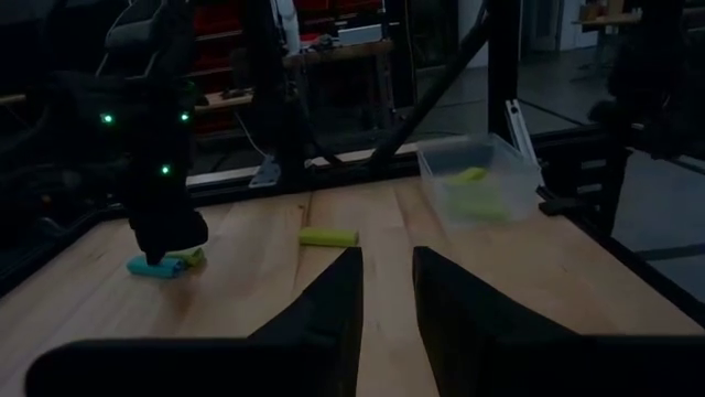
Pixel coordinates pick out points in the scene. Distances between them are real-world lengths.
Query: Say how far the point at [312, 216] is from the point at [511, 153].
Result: 29.8 centimeters
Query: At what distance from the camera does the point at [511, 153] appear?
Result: 49.1 centimeters
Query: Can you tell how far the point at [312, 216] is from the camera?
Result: 53.7 centimeters
